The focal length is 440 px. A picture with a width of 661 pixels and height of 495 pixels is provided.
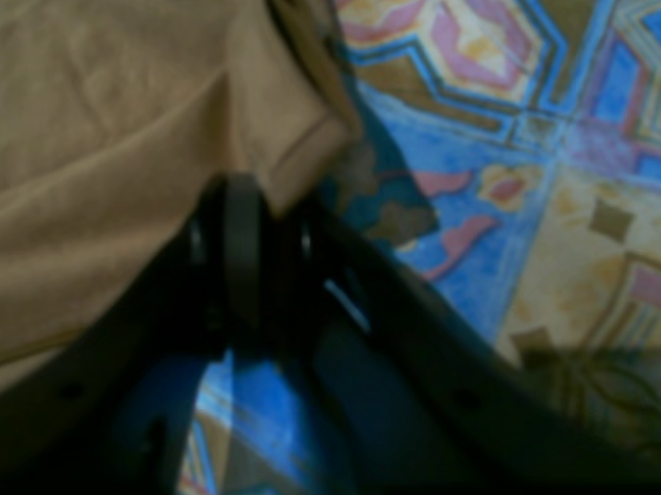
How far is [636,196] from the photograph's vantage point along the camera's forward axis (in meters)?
0.107

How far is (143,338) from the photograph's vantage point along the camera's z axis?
6.2cm

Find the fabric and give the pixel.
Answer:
(275, 148)

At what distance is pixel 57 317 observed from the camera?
0.114 metres

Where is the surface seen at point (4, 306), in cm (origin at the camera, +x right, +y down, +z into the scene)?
(-9.2, 1.7, 11.3)

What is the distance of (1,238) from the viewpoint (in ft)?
0.373

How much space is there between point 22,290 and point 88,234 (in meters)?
0.025

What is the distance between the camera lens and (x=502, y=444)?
5.3 centimetres

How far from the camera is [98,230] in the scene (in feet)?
0.375

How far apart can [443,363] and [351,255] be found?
0.026 metres

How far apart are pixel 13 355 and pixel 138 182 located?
0.062 metres

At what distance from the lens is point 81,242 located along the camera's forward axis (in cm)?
11.4

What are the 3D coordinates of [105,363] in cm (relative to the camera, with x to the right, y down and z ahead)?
(-3.1, 1.6, 5.8)

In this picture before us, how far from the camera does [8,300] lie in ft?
0.370

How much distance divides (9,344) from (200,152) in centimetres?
7.8
